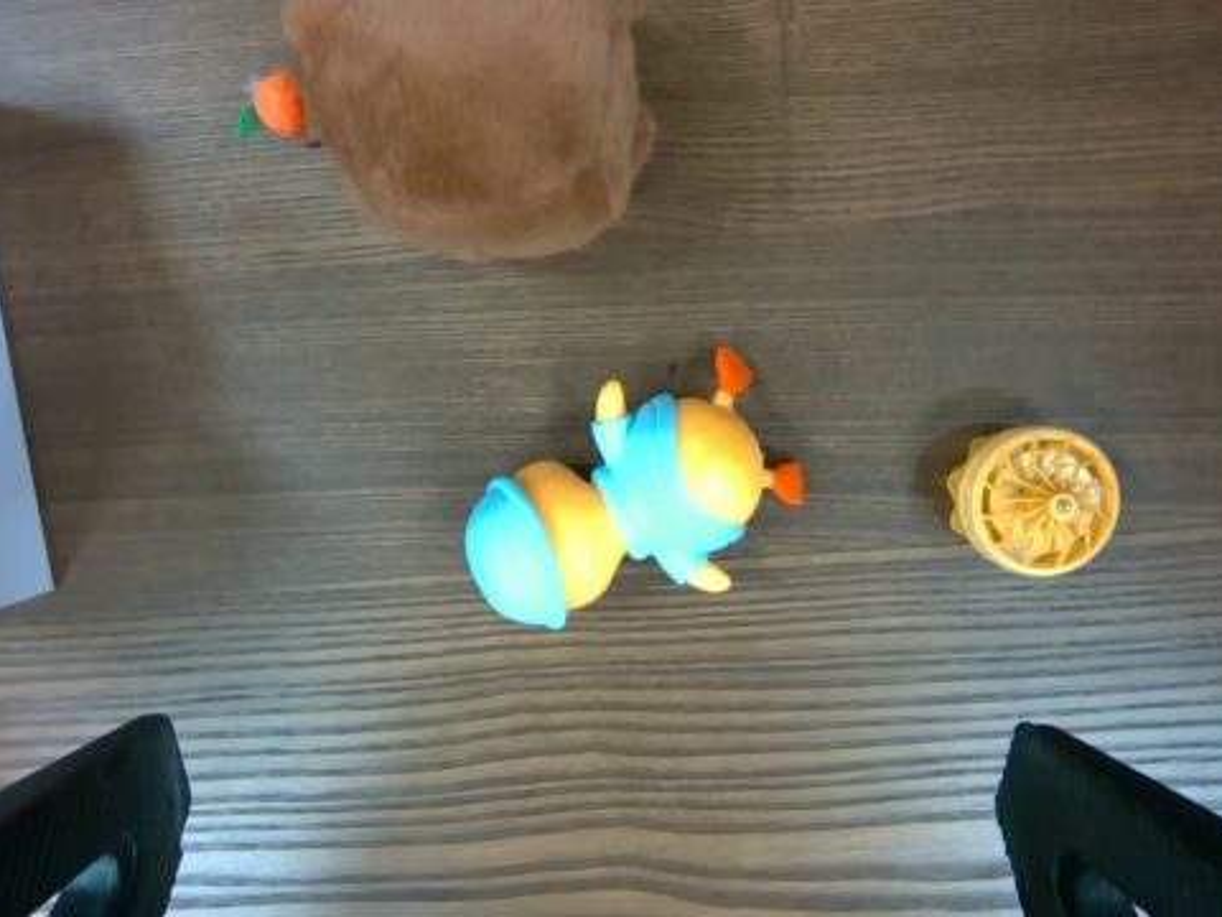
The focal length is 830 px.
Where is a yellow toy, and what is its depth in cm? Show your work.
Location: (1032, 485)
Edges: (953, 501), (1118, 501)
Size in the image = 1118 − 953 = 165 px
Real size ≈ 5.4 cm
Distance = focal length × real size ÷ size in the image = 830 × 5.4 ÷ 165 = 27.2 cm
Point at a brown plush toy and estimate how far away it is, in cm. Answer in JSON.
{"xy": [484, 126], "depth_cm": 21.4}
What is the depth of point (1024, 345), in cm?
29.7
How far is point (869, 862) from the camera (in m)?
0.31
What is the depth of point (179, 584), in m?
0.31
